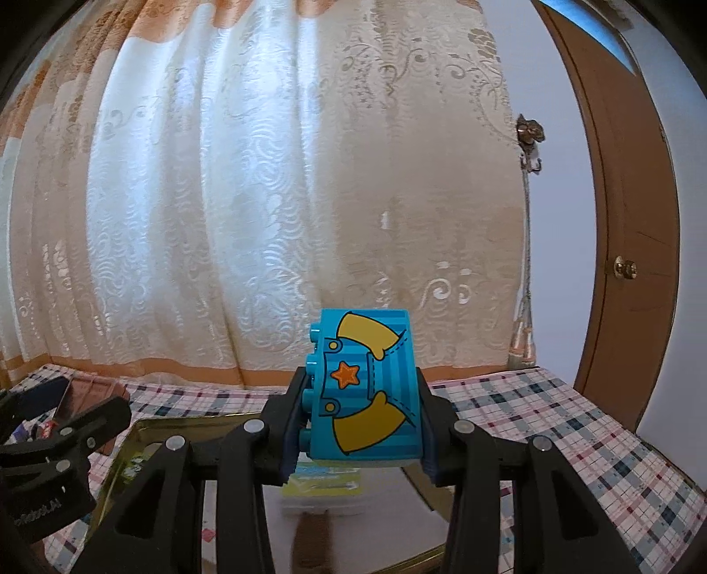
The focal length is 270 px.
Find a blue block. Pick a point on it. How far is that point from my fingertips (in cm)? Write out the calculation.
Where the fingertips would meet: at (358, 379), depth: about 12.9 cm
Blue block: at (367, 388), depth: about 9.4 cm
Ahead = object depth - fingertip depth = 9.4 - 12.9 = -3.5 cm
Right of the fingertips: about 0.3 cm
Down from the fingertips: about -0.6 cm
Total distance = sqrt(ahead^2 + right^2 + down^2) = sqrt((-3.5)^2 + 0.3^2 + (-0.6)^2) = 3.6 cm
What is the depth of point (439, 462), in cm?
6.7
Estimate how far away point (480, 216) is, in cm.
34.3
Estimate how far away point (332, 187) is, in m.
0.34
